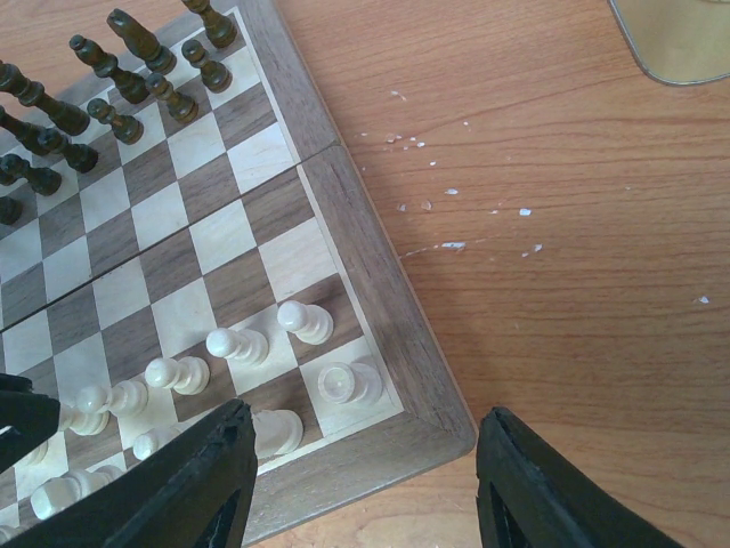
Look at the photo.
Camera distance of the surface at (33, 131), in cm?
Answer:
It's roughly 26.1 centimetres from the lens.
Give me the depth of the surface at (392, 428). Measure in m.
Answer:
Approximately 0.167 metres.
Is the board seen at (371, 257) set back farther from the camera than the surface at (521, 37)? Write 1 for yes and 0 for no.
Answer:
0
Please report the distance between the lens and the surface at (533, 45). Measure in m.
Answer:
The depth is 0.221 metres.
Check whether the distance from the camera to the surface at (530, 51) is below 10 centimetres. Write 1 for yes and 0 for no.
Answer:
0
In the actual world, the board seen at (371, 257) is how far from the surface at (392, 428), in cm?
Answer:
Somewhere around 6.8 centimetres.
